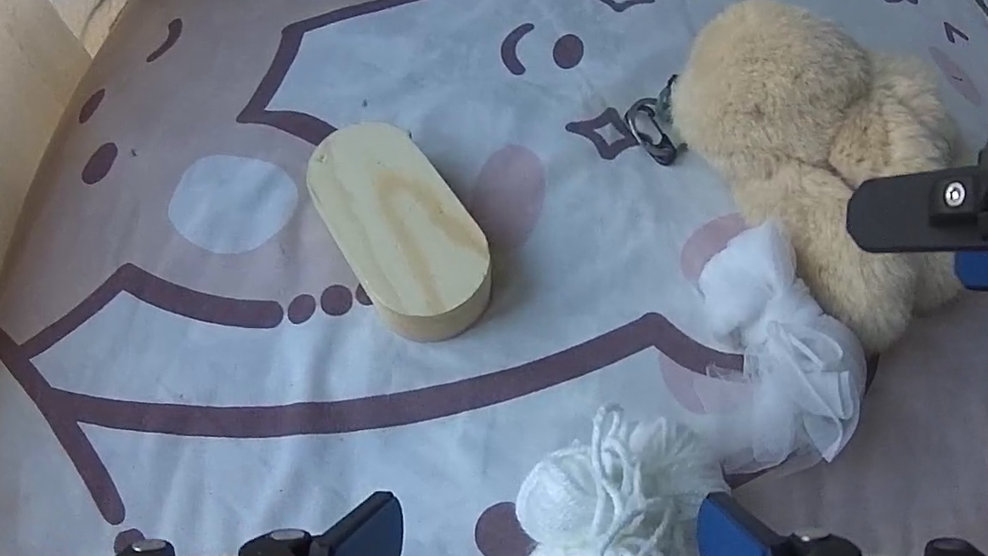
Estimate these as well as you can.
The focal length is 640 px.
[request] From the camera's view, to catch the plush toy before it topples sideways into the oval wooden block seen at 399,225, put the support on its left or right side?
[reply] left
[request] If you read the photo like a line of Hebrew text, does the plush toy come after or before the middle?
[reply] before
